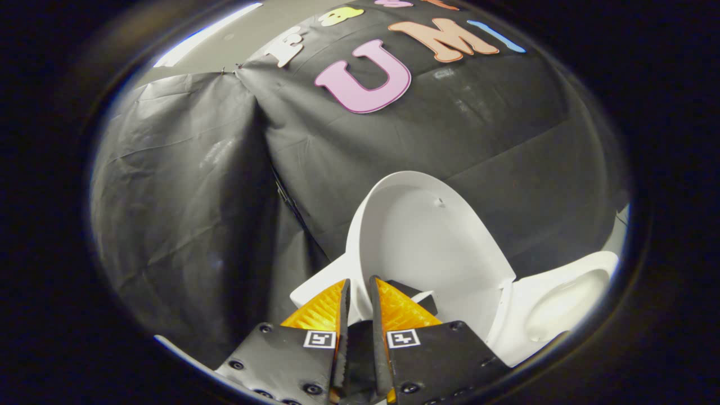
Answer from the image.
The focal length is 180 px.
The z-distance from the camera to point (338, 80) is 45.5 cm.
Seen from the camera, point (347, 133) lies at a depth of 51.5 cm.
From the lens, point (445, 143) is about 44.3 cm away.
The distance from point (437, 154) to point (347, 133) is 27.5 cm.
